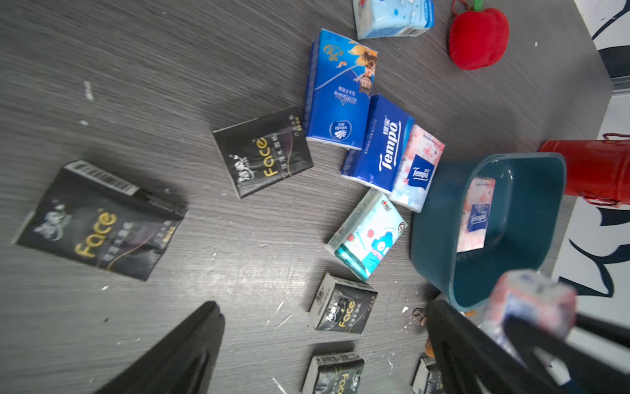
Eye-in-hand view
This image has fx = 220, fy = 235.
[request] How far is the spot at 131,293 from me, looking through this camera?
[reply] Maybe 15.5 cm.
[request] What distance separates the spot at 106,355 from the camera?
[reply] 15.5 cm.
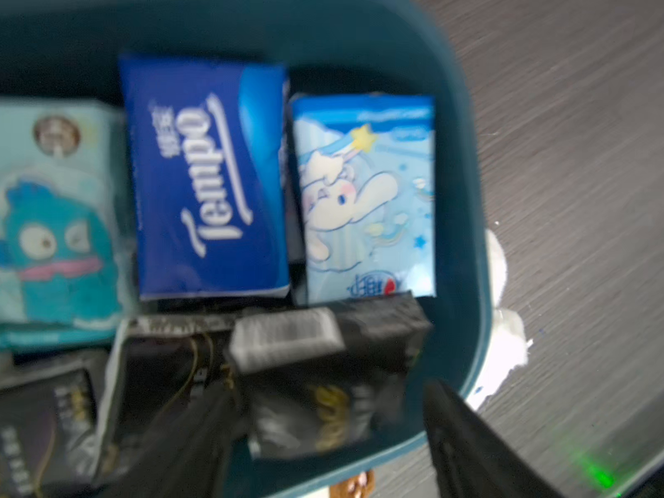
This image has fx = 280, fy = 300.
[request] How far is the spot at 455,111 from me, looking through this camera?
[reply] Maybe 9.9 cm.
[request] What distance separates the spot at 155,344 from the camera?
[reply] 8.9 cm.
